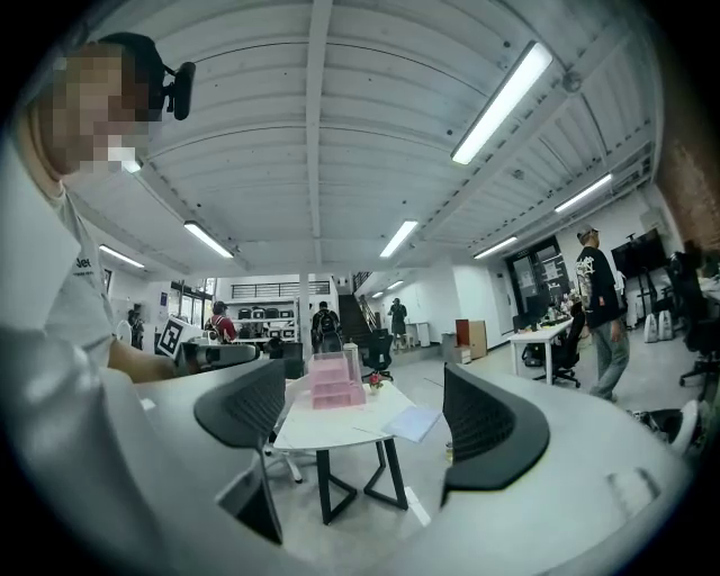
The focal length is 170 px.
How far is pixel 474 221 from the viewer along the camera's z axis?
2956 mm

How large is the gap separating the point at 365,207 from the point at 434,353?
4.298 m

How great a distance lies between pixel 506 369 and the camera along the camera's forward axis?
231.2 cm

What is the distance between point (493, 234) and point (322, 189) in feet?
13.328

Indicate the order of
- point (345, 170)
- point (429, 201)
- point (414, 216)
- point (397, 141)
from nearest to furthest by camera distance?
point (397, 141)
point (345, 170)
point (429, 201)
point (414, 216)

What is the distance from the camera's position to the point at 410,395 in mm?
2327

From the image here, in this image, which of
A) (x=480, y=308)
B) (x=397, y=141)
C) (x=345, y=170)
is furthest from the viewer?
(x=480, y=308)

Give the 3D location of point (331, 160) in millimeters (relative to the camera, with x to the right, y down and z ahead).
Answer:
(-323, -1280, 1568)

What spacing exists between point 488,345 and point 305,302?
4905 mm

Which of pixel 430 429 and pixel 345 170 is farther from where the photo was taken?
pixel 345 170

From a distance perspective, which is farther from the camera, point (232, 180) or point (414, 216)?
point (414, 216)

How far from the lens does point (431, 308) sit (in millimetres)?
4909

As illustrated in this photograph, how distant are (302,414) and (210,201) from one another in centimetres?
266.4

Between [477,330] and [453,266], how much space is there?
1719 mm

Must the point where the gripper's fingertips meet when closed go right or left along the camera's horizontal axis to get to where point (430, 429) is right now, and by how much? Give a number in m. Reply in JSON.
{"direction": "right", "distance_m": 0.298}

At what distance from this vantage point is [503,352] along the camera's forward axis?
3256mm

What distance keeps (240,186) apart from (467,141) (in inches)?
94.97

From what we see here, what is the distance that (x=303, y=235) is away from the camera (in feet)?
9.823

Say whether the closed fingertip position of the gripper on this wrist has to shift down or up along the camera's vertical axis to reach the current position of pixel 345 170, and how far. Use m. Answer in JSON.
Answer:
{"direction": "up", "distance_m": 1.306}

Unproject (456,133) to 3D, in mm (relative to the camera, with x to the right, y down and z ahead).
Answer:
(957, -1495, 1260)

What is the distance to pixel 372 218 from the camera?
2.743 meters

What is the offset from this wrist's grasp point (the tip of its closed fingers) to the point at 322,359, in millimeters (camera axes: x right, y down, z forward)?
(-281, 523, 1050)

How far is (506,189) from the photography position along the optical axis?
2.008 m

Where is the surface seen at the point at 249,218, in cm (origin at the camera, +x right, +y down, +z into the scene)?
(-174.1, -95.9, 226.2)

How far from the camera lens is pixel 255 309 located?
11.224 ft

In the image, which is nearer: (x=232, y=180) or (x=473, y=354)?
(x=232, y=180)

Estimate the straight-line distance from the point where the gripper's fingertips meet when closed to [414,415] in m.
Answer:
0.859
